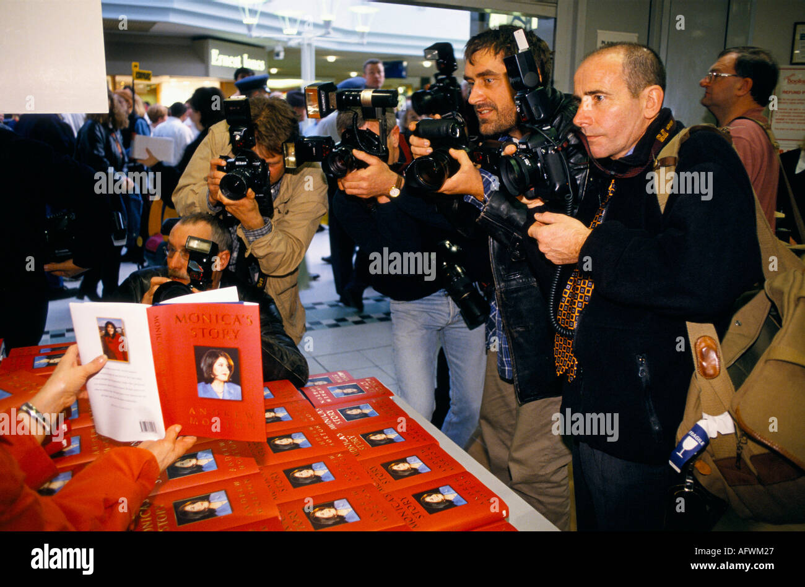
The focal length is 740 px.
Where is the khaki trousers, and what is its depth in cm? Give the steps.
Pixel: (525, 446)
Endpoints: (486, 358), (565, 528)
Apparent size = sqrt((565 - 486)^2 + (528 - 358)^2) = 187 px
Actual size ≈ 51.0 cm
Depth = focal length * actual size / apparent size = 740 * 51.0 / 187 = 201.8 cm
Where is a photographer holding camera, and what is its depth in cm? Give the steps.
Pixel: (515, 267)
Endpoints: (503, 29), (535, 508)
Apparent size = sqrt((535 - 503)^2 + (508 - 29)^2) = 480 px
Actual size ≈ 126.5 cm
Depth = focal length * actual size / apparent size = 740 * 126.5 / 480 = 195.0 cm
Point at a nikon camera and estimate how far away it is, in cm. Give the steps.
Pixel: (244, 159)
Endpoints: (233, 98), (263, 216)
Apparent size = sqrt((263 - 233)^2 + (216 - 98)^2) = 122 px
Actual size ≈ 32.8 cm
Depth = focal length * actual size / apparent size = 740 * 32.8 / 122 = 199.0 cm
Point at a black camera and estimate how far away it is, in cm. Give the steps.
Pixel: (536, 144)
Endpoints: (518, 29), (547, 206)
Apparent size = sqrt((547 - 518)^2 + (206 - 29)^2) = 179 px
Actual size ≈ 41.2 cm
Depth = focal length * actual size / apparent size = 740 * 41.2 / 179 = 170.3 cm
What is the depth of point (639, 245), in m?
1.490
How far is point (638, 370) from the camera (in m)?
1.539
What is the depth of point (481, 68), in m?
2.073
